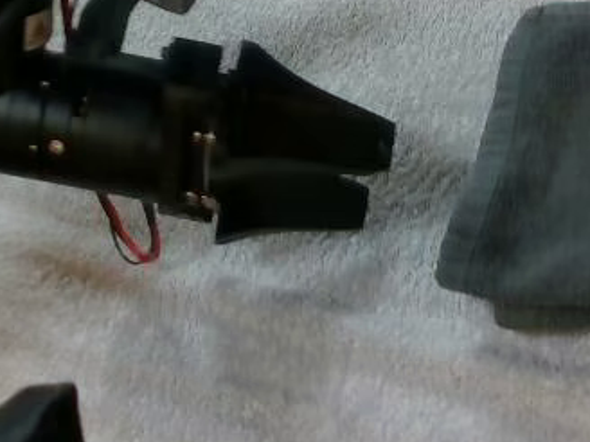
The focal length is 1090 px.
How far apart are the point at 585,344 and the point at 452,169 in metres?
0.107

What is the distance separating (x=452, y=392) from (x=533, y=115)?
0.131 m

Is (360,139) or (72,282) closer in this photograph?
(360,139)

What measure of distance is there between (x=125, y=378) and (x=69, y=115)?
182 millimetres

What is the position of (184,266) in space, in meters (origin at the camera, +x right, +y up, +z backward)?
(-0.057, -0.024, -0.571)

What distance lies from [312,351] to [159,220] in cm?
13.2

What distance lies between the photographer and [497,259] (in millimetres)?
477

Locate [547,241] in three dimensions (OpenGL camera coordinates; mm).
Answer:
(108, -9, -467)

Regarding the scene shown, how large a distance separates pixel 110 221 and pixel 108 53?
0.543ft

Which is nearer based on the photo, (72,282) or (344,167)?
(344,167)

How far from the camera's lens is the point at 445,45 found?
538mm

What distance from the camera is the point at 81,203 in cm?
63.1

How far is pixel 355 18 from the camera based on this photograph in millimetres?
577

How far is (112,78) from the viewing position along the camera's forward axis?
0.427m

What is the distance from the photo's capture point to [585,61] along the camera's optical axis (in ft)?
1.611

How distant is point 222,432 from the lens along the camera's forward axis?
51.9 cm

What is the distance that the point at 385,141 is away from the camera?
444 millimetres

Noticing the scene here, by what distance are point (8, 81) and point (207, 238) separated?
17.8cm

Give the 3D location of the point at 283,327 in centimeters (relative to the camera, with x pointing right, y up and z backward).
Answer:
(-0.5, -5.1, -52.4)

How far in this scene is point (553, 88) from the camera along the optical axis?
494mm

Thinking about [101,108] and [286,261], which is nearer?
[101,108]
